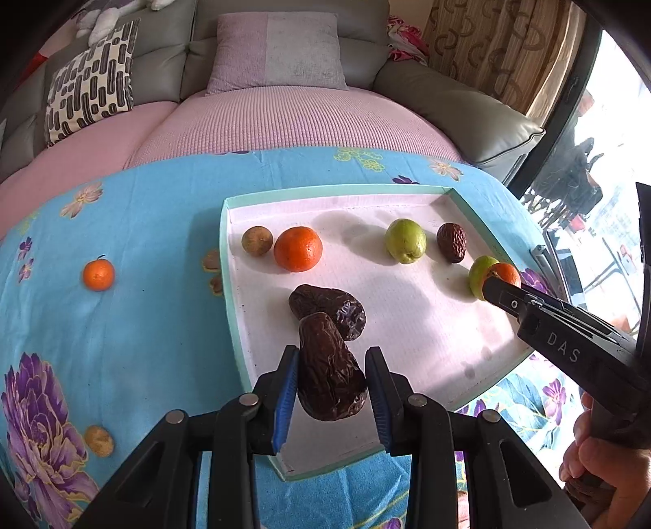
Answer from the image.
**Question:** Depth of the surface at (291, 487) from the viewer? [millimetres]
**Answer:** 121 millimetres from the camera.

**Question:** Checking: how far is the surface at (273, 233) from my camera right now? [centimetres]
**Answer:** Looks like 22.9 centimetres.

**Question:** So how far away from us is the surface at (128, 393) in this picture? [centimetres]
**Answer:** Depth: 12.8 centimetres.

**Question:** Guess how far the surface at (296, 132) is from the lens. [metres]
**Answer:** Roughly 0.376 metres.

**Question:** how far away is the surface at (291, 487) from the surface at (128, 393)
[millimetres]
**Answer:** Approximately 135 millimetres.

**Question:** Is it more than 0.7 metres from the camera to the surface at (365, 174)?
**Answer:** no

